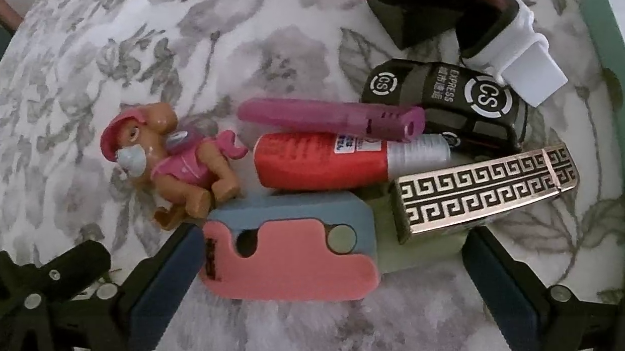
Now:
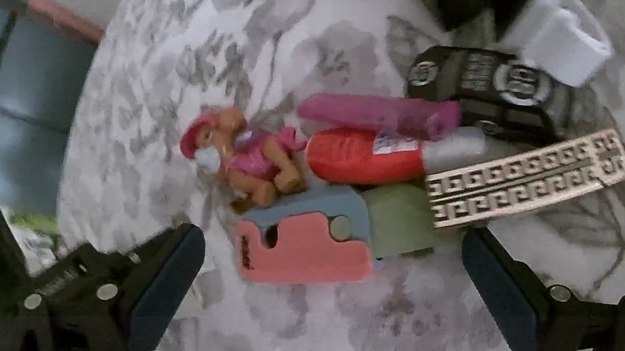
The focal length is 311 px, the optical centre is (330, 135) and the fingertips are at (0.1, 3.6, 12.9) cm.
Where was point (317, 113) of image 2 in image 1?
[264, 115]
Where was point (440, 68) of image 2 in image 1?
[401, 80]
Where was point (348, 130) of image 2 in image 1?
[301, 133]
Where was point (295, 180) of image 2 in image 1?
[235, 189]
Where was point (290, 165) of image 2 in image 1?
[229, 172]
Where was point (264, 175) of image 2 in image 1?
[200, 182]
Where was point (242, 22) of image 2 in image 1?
[176, 18]
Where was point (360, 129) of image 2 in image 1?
[315, 132]
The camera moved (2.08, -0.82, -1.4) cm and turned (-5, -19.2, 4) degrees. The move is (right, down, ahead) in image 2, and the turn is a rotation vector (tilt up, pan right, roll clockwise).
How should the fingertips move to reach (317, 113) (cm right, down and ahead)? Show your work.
Match in image 1: (264, 115)
Lens distortion: small
Without the rotation = (264, 115) rotated by (5, 19.2, -4) degrees = (367, 89)
Disparity in x = 367 - 317 = 50 px
Pixels from centre = 367 - 330 = 37 px
Depth = (focal length * move right - pixels from centre * move ahead) / disparity = (311 * 2.08 - 37 * (-1.4)) / 50 = (646.88 - (-51.8)) / 50 = 698.68 / 50 = 14.0 cm
Right of the camera = (x - centre x) * depth / focal length = (317 - 330) * 14.0 / 311 = -0.6 cm
Down from the camera = (y - centre y) * depth / focal length = (113 - 135) * 14.0 / 311 = -1.0 cm
Offset = (right, down, depth) - fingertips = (-0.6, -1.0, 14.0) - (0.1, 3.6, 12.9) = (-0.7, -4.6, 1.1) cm
Between the fingers? no
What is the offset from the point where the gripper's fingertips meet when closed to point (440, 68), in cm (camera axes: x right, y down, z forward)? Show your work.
Match in image 1: (401, 80)
Lens distortion: small
Without the rotation = (401, 80) rotated by (5, 19.2, -4) degrees = (522, 31)
Disparity in x = 522 - 440 = 82 px
Pixels from centre = 522 - 330 = 192 px
Depth = (focal length * move right - pixels from centre * move ahead) / disparity = (311 * 2.08 - 192 * (-1.4)) / 82 = (646.88 - (-268.8)) / 82 = 915.68 / 82 = 11.2 cm
Right of the camera: about 4.2 cm
Down from the camera: about -2.6 cm
Offset = (right, down, depth) - fingertips = (4.2, -2.6, 11.2) - (0.1, 3.6, 12.9) = (4.1, -6.2, -1.7) cm
Between the fingers? no
